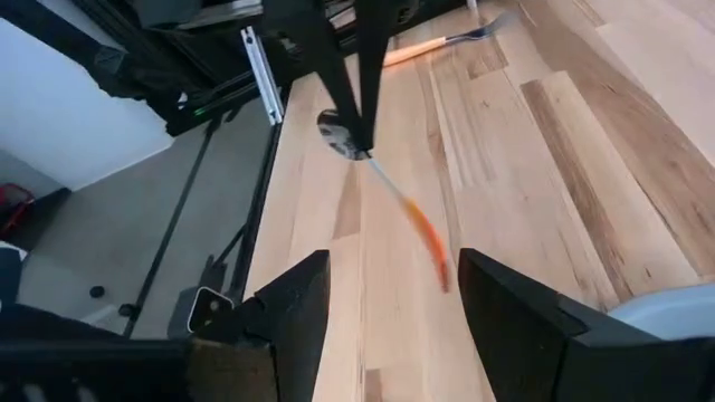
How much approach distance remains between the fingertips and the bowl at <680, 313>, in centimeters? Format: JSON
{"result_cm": 6.5}
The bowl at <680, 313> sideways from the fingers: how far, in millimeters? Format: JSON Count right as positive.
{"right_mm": 161}
